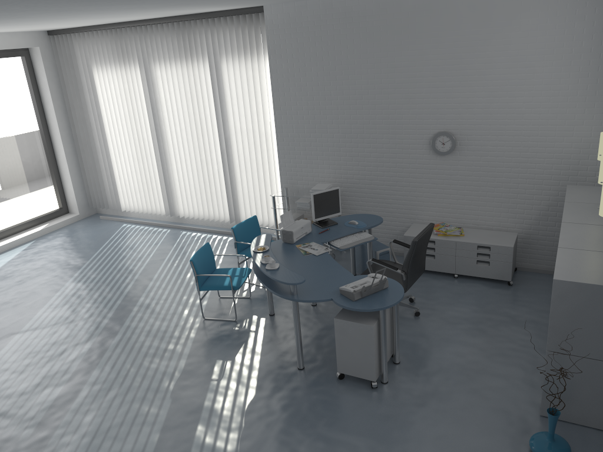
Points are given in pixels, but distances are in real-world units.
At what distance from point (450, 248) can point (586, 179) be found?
159cm

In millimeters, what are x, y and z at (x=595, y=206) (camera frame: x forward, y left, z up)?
(4772, -2682, 180)

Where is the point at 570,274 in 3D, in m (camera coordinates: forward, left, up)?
(3.58, -1.84, -0.33)

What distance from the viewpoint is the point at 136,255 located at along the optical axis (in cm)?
761

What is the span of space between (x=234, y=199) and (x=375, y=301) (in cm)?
418

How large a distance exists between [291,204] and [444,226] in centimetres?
205

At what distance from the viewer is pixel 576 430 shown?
377cm

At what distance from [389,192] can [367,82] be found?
139cm

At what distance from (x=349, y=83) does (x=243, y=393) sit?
3.87 meters

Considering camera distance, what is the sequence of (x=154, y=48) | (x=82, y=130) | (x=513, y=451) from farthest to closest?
(x=82, y=130) → (x=154, y=48) → (x=513, y=451)

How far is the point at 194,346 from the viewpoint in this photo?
5.21m

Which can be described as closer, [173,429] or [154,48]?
[173,429]

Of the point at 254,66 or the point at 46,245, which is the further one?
the point at 46,245

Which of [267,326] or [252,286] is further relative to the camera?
[252,286]

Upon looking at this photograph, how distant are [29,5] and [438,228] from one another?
15.2ft

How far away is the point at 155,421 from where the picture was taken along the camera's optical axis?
13.8 feet

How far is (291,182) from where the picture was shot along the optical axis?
7.27m

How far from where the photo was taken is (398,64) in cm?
604

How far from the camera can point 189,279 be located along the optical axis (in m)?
6.68

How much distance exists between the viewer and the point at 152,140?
27.1ft

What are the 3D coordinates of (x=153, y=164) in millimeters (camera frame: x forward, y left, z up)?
(8447, 2395, 995)

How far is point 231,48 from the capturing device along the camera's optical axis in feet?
23.1

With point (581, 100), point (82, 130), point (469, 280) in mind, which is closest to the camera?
point (581, 100)
